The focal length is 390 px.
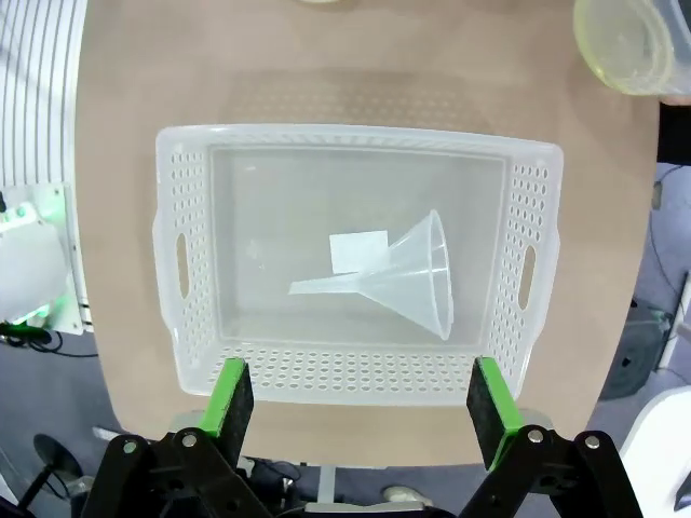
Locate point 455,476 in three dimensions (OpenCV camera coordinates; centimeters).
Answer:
(44.4, 88.2, 141.9)

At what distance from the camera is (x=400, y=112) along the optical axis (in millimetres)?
309

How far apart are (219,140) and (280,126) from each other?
0.248 ft

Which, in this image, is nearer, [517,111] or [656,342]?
[517,111]

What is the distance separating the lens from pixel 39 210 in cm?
44.9

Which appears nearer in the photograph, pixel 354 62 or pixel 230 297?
pixel 354 62

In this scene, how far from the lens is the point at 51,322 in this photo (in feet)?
1.623

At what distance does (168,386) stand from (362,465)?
0.238 m

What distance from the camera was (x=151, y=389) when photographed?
38.7 centimetres

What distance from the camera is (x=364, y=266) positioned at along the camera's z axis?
0.347 metres

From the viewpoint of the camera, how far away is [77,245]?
0.478 metres

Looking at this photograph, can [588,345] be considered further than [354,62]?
Yes

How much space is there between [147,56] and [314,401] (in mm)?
337

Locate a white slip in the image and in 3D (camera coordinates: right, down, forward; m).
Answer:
[356, 251], at (0.008, -0.010, 0.343)

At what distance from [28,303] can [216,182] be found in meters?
0.366

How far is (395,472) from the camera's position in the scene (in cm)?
140.5

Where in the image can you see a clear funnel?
(416, 272)

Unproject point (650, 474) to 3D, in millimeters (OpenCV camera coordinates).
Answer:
(532, 371, 464)

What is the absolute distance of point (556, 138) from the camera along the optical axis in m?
0.312
